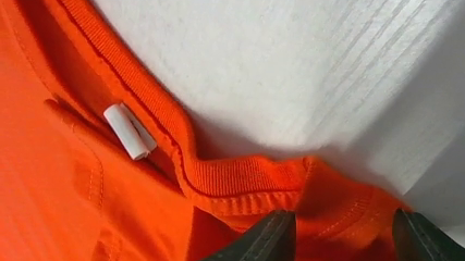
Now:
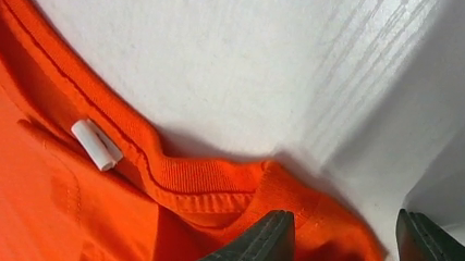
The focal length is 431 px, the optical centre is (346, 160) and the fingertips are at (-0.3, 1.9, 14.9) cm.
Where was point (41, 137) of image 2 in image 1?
[70, 120]
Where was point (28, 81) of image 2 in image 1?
[60, 59]
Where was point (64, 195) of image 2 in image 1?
[87, 180]
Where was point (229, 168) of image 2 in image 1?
[268, 165]
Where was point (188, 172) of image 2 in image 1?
[224, 172]
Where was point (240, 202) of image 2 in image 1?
[280, 201]
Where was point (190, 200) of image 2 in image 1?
[226, 203]
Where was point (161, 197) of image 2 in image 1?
[195, 199]
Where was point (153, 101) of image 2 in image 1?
[196, 82]
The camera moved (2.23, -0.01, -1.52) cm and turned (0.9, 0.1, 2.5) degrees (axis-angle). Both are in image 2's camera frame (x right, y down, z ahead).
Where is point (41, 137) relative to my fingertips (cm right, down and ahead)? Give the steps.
Match in image 1: (70, 120)
Lens distortion: small
With the camera's turn undone = (70, 120) rotated by (-0.9, -0.1, -2.5) degrees = (68, 139)
Parallax in x = 68 - 41 = 27 px
Pixels from centre = 68 - 346 = -278 px
Depth = (focal length * move right - pixels from centre * move ahead) / parallax = (431 * 2.23 - (-278) * (-1.52)) / 27 = (961.13 - 422.56) / 27 = 538.57 / 27 = 19.9 cm
Right of the camera: about -14.3 cm
Down from the camera: about -1.1 cm
Offset = (right, down, depth) - fingertips = (-14.3, -1.1, 19.9) - (-0.3, 1.9, 14.9) = (-14.0, -3.0, 5.0) cm
Between the fingers? no
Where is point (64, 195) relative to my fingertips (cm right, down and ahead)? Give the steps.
Match in image 1: (87, 180)
Lens distortion: small
With the camera's turn undone = (87, 180) rotated by (-0.9, -0.1, -2.5) degrees = (87, 198)
Parallax in x = 87 - 64 = 23 px
Pixels from centre = 87 - 346 = -259 px
Depth = (focal length * move right - pixels from centre * move ahead) / parallax = (431 * 2.23 - (-259) * (-1.52)) / 23 = (961.13 - 393.68) / 23 = 567.45 / 23 = 24.7 cm
Right of the camera: about -16.4 cm
Down from the camera: about 2.0 cm
Offset = (right, down, depth) - fingertips = (-16.4, 2.0, 24.7) - (-0.3, 1.9, 14.9) = (-16.1, 0.1, 9.8) cm
Between the fingers? no
